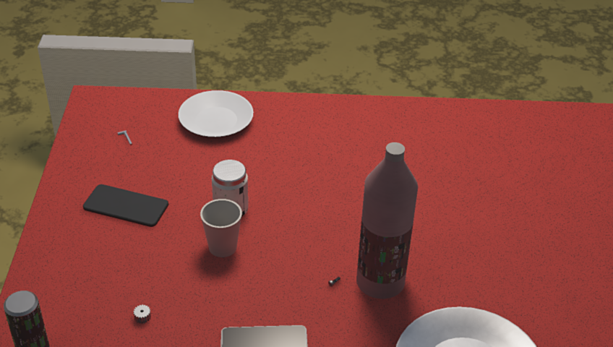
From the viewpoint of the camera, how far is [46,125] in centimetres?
339.4

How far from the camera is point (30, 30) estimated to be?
3850 mm

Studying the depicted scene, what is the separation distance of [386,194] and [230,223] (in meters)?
0.361

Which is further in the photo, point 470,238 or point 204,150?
point 204,150

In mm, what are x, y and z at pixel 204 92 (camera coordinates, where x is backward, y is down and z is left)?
(-2083, -177, 225)

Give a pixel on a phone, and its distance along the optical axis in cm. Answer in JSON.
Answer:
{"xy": [126, 205], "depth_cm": 183.0}

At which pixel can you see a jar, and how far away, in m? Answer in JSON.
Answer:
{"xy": [230, 183], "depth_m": 1.754}

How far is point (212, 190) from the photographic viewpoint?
188.0cm

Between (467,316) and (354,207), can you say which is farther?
(354,207)

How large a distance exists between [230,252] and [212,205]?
0.094 m

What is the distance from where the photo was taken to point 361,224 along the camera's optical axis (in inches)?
63.34

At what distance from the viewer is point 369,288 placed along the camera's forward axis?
1.671m

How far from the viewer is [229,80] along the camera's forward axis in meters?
3.623

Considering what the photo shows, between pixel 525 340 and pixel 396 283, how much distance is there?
239mm

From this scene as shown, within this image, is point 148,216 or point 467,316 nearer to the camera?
point 467,316

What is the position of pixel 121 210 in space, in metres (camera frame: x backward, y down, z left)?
(-1.821, 0.070, 0.356)

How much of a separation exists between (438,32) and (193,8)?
1.032m

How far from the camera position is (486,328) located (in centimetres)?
161.9

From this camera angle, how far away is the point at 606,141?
2026 millimetres
